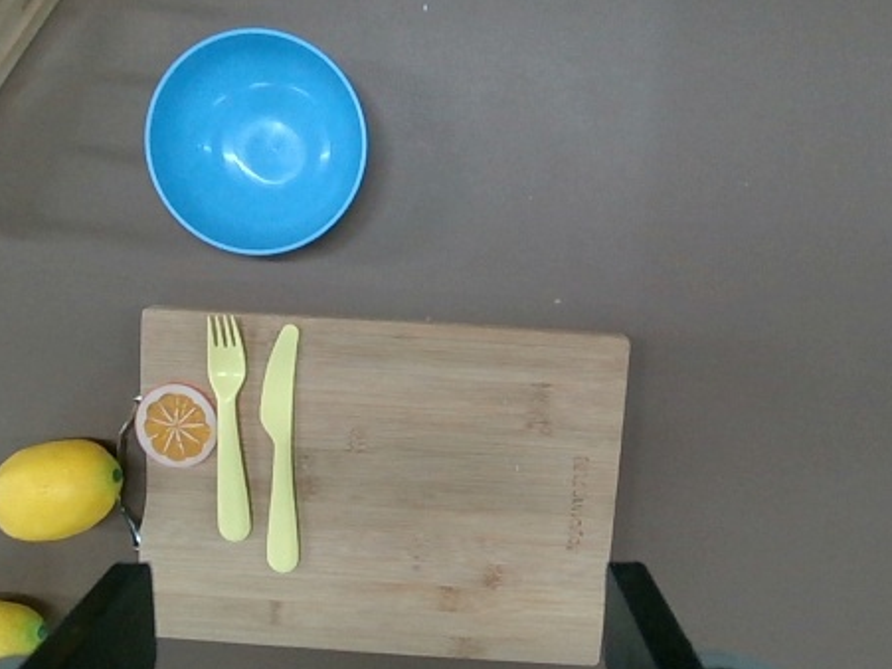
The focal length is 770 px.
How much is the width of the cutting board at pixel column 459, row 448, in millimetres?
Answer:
324 millimetres.
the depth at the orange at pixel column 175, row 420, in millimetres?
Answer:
524 millimetres.
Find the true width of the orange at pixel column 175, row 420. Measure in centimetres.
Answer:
5.5 centimetres.
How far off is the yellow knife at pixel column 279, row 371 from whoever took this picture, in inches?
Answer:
20.4 inches.
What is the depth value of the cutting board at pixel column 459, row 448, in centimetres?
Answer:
52.5 centimetres.
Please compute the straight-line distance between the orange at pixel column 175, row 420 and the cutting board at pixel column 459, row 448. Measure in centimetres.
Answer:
19.6 centimetres.
